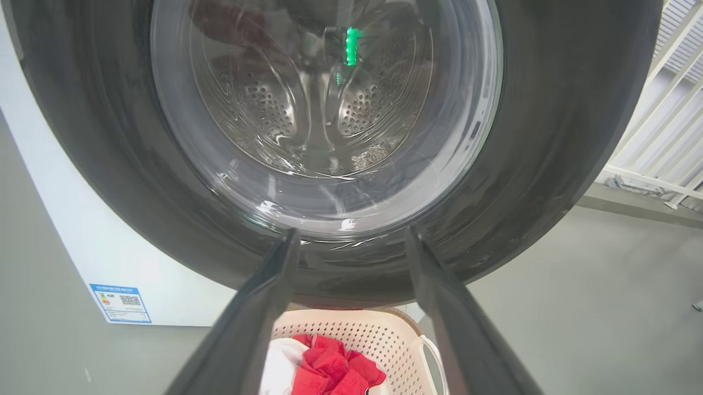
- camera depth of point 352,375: 43.7 centimeters.
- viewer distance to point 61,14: 16.7 centimeters.
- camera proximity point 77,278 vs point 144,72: Point 144,72.
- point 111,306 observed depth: 44.5 centimeters.
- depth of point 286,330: 47.9 centimeters.
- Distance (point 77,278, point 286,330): 43.6 centimeters.
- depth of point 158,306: 46.1 centimeters.
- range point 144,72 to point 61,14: 8.0 centimeters.
